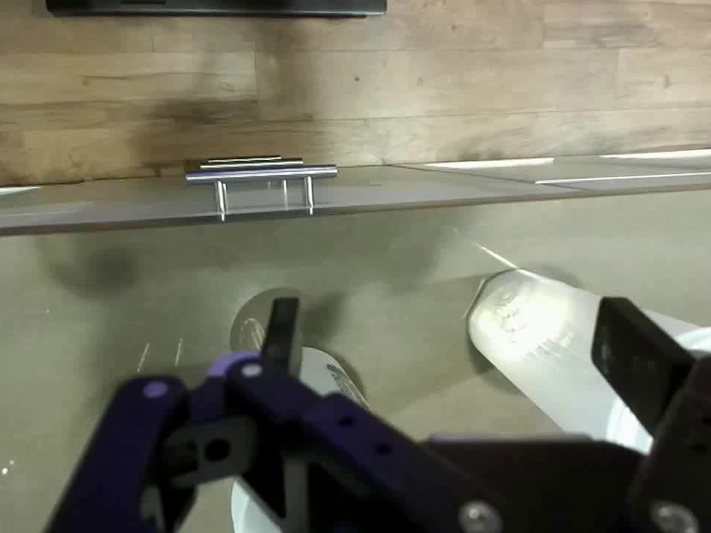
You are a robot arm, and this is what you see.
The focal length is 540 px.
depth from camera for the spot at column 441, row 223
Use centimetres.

The spot at column 441, row 223 sits about 38.0 centimetres away.

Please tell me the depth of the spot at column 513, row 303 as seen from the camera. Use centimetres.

I'd estimate 35.9 centimetres.

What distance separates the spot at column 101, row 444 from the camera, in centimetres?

Maybe 9.2 centimetres.

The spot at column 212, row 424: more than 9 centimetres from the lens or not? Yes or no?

yes

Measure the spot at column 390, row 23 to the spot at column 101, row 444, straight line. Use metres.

Around 1.341 metres, point to point.

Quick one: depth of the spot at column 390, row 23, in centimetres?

I'd say 128.3 centimetres.

